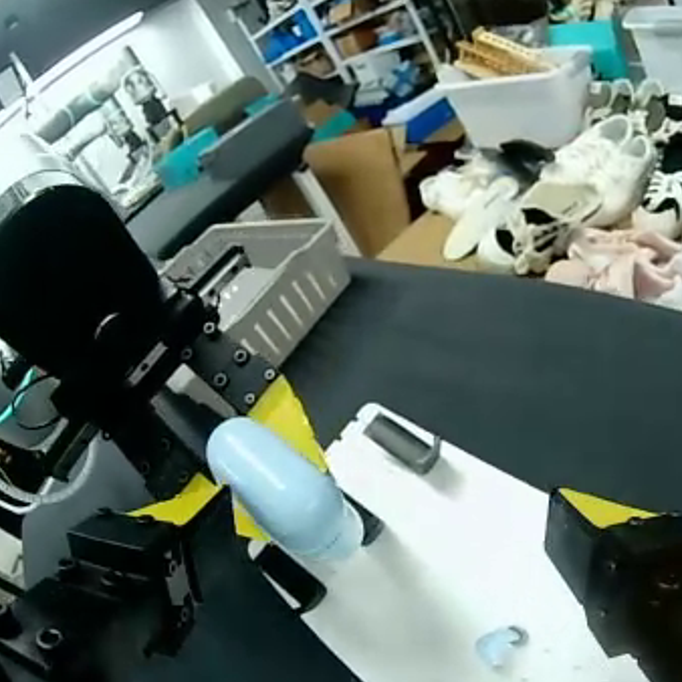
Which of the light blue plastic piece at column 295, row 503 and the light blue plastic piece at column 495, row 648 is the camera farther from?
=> The light blue plastic piece at column 495, row 648
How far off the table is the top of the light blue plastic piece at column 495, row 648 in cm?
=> 3.9 cm
